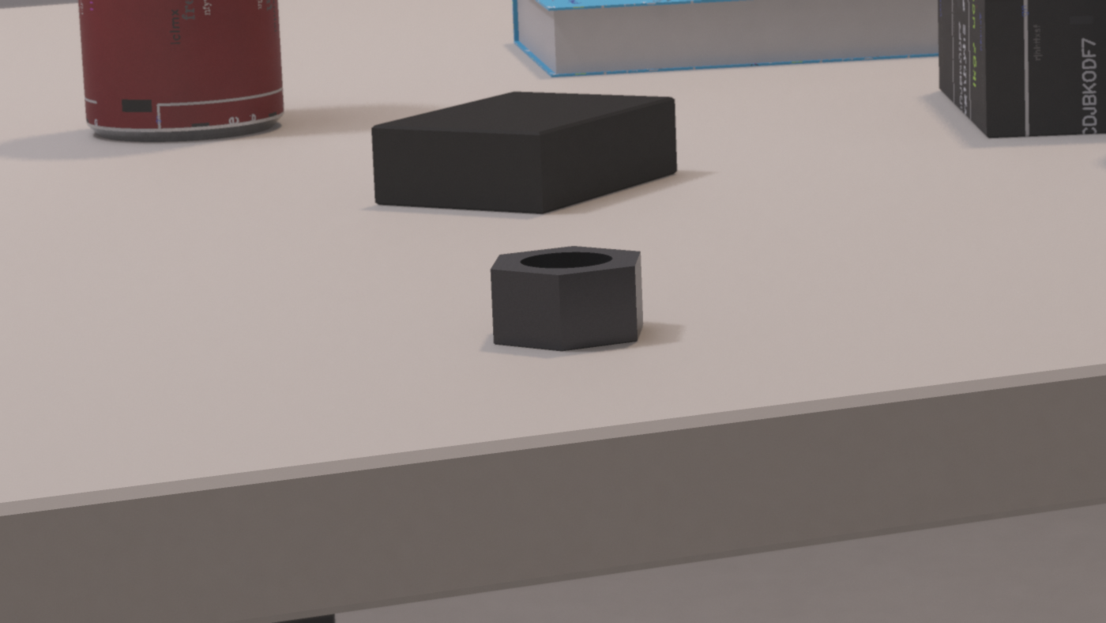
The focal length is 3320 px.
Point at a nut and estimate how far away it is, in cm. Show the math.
Position in the image: (566, 298)
Edge pixels: (491, 301), (641, 295)
Size in the image = √((641 − 491)² + (301 − 295)²) = 150 px
True size ≈ 3.3 cm
Distance from the camera = focal length × true size / size in the image = 3320 × 3.3 / 150 = 73.0 cm
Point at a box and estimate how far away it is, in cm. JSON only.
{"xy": [524, 152], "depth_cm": 90.8}
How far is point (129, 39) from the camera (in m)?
1.077
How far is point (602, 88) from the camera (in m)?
1.180
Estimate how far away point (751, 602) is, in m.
3.511
